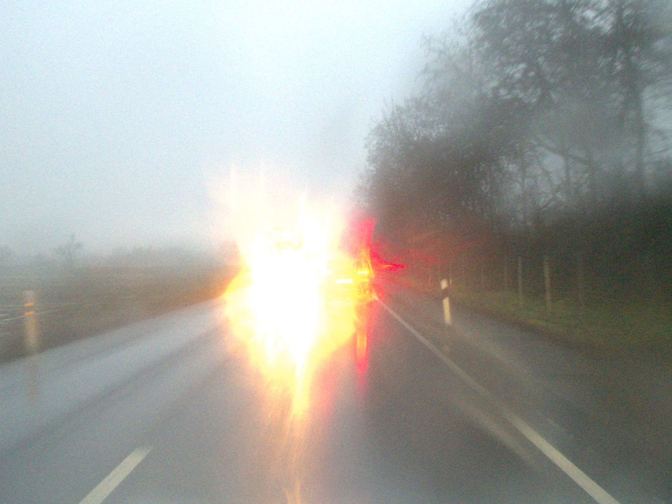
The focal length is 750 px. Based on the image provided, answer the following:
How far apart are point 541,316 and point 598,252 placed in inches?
132

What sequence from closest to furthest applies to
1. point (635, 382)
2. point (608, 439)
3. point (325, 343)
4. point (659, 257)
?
point (608, 439) < point (635, 382) < point (659, 257) < point (325, 343)

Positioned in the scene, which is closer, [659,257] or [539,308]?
[659,257]

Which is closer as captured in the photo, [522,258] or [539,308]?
[539,308]

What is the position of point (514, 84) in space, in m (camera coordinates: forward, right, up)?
(22.67, 5.41, 4.82)

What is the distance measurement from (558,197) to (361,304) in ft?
32.0

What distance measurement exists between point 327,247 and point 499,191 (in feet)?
40.8

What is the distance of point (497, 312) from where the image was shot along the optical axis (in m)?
23.3

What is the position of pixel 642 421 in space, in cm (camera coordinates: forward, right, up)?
(802, 331, -175)

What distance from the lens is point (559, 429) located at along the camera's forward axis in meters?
6.80

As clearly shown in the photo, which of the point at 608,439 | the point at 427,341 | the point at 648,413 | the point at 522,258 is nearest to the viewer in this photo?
the point at 608,439

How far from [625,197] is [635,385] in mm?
13123

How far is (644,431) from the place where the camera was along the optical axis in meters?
7.51

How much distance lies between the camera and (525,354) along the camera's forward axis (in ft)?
44.1

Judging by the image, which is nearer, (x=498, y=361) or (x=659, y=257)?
(x=498, y=361)

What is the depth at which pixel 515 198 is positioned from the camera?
30630 millimetres

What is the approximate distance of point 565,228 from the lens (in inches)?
1041

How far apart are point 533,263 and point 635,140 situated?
17.5 feet

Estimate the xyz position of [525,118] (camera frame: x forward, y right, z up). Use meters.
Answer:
(22.12, 5.61, 3.77)

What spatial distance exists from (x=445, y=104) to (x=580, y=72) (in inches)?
447

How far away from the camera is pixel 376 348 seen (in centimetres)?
2258

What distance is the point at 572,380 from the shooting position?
10.7m

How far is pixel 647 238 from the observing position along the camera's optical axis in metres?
17.7
